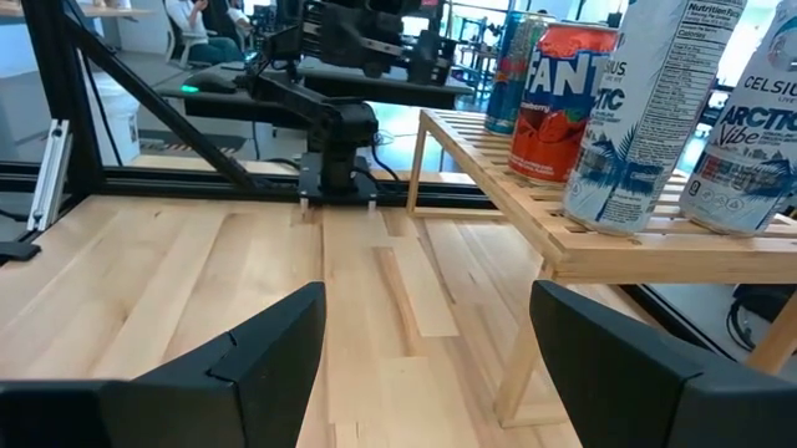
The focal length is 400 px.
(1) Going 200 millimeters along the direction the fingers point: short of the blue Red Bull can @ <524, 26> still?
[A] No [B] Yes
Solution: B
(2) Going 300 millimeters along the direction the fingers point: short of the white can @ <740, 186> still?
[A] No [B] Yes
Solution: A
(3) For the blue Red Bull can @ <524, 26>, what's the left/right correction for the gripper?
[A] left by 127 millimeters [B] right by 127 millimeters
Solution: B
(4) Should the TCP slide left or right to align with the white can @ <740, 186>?
[A] left [B] right
Solution: B
